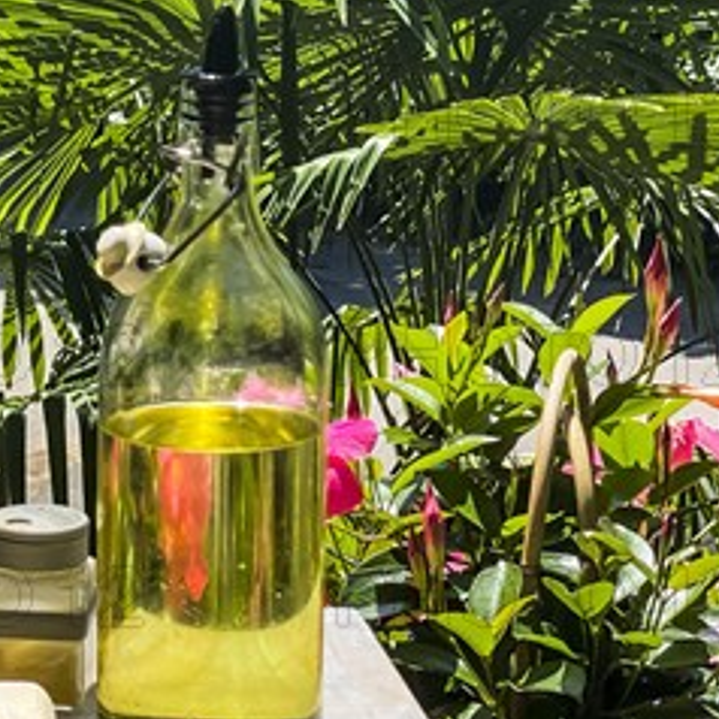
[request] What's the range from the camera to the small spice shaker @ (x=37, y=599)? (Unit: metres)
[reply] about 1.54 m
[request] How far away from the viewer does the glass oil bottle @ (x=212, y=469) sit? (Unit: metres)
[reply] about 1.46 m
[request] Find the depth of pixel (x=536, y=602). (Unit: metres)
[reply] about 1.73 m
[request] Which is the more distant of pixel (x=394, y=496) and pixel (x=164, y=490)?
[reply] pixel (x=394, y=496)
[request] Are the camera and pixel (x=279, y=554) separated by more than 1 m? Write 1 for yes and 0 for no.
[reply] 1
